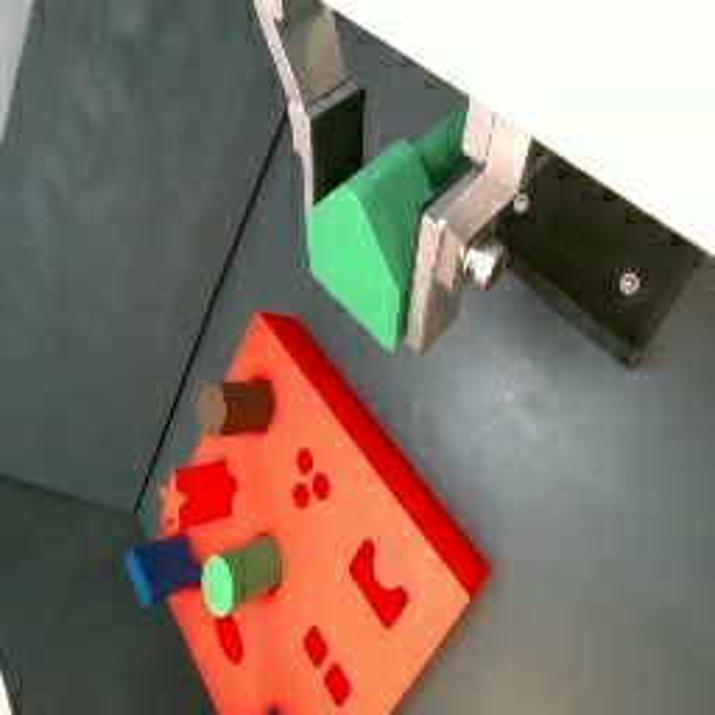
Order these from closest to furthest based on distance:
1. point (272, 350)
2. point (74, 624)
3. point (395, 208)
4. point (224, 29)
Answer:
point (395, 208) → point (272, 350) → point (224, 29) → point (74, 624)

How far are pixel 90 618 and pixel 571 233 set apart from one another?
1.664 feet

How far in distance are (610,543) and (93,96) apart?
18.87 inches

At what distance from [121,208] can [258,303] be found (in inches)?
5.74

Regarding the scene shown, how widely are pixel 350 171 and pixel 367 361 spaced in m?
0.212

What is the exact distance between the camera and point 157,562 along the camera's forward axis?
0.371 meters

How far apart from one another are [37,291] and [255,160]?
0.238 m

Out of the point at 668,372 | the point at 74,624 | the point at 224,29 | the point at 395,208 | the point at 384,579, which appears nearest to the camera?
the point at 395,208

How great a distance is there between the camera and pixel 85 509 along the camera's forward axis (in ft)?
1.670

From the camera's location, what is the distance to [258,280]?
43.2 cm

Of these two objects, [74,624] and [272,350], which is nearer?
[272,350]

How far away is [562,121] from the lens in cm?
6.7

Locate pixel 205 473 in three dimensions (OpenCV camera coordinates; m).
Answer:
(-0.117, 0.069, 0.356)

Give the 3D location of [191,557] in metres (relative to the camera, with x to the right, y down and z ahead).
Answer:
(-0.143, 0.134, 0.395)

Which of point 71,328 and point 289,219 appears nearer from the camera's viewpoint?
point 289,219

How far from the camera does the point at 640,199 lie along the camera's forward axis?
64 mm

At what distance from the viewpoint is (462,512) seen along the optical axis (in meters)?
0.317

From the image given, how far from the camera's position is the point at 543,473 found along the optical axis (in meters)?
0.288

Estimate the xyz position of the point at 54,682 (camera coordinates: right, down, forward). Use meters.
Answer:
(-0.270, 0.222, 0.398)

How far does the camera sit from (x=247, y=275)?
17.37 inches

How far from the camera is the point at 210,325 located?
0.469 m

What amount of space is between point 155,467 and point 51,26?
13.44 inches

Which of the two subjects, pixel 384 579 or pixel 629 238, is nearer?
pixel 629 238
